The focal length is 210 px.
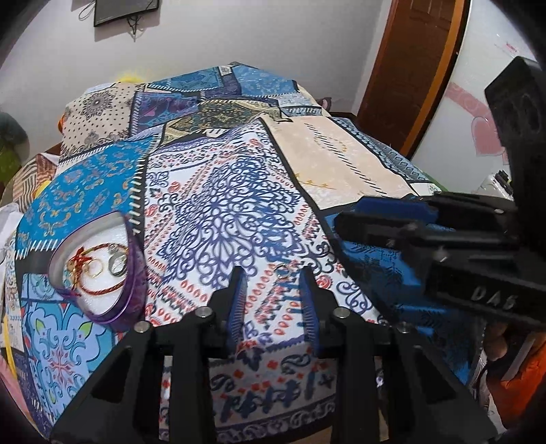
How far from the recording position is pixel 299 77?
55.77 inches

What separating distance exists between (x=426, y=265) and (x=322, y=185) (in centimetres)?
14.0

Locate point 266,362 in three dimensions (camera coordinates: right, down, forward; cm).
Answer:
(-0.4, 7.1, 8.7)

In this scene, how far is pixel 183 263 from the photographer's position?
0.412 ft

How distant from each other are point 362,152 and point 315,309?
0.28 m

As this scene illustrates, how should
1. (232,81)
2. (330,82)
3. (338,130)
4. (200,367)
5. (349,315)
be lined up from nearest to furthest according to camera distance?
(200,367), (349,315), (338,130), (232,81), (330,82)

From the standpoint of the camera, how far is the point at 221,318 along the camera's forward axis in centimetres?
7.8

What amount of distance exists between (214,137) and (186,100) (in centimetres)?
35.6

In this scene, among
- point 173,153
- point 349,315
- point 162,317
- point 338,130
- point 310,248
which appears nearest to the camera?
point 349,315

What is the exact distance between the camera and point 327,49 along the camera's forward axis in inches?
49.73

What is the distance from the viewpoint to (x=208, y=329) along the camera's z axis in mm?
72

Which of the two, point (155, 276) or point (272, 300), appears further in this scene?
point (155, 276)

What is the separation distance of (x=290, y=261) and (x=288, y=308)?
0.03 m

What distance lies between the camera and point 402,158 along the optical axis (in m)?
0.31

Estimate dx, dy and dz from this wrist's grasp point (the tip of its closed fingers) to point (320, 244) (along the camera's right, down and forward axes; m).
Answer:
(0.034, -0.018, 0.016)

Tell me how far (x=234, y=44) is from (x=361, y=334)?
1.54m

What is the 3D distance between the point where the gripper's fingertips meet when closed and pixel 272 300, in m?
0.02

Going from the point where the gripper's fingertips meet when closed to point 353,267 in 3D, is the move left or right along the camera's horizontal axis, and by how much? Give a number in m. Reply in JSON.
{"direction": "right", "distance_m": 0.054}

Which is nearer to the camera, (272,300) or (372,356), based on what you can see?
(372,356)

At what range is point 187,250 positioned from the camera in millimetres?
133

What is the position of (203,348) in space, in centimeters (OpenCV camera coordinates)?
(-2.6, 4.6, 6.2)

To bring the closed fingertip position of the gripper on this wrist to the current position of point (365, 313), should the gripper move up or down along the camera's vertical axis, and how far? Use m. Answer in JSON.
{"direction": "down", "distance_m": 0.018}

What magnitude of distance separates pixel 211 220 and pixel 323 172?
127 mm

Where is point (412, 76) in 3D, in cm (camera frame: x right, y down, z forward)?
(112.9, -117.6, 112.3)

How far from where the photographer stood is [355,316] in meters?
0.07

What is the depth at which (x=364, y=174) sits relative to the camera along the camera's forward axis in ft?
0.82
